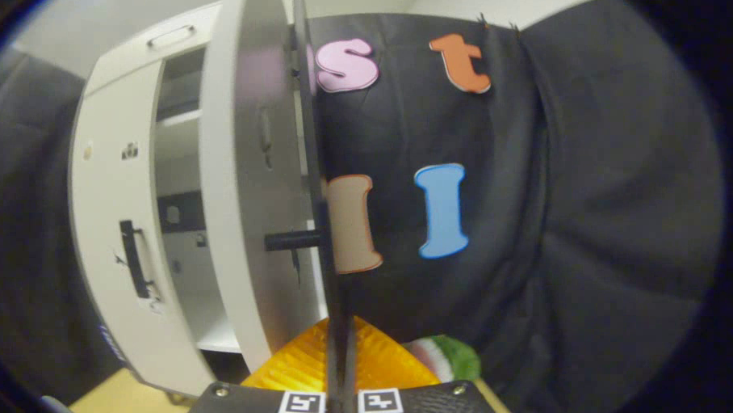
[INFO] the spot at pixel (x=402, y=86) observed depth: 71.7 centimeters
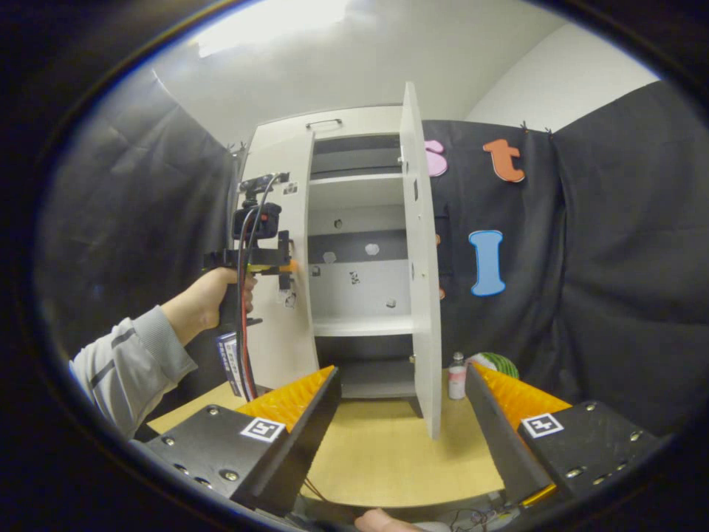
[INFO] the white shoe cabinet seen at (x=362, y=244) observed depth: 89.9 centimeters
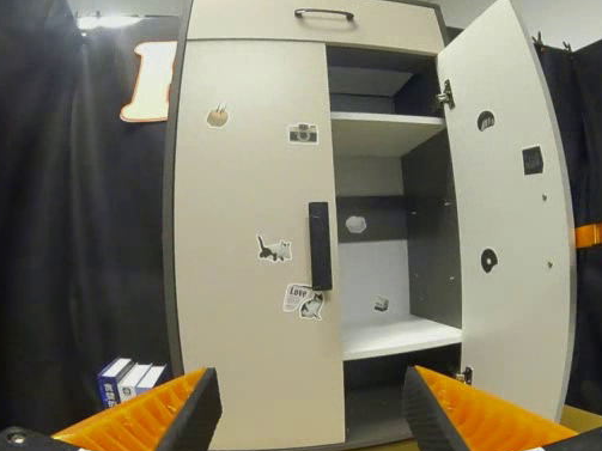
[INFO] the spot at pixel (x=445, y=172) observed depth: 71.9 centimeters
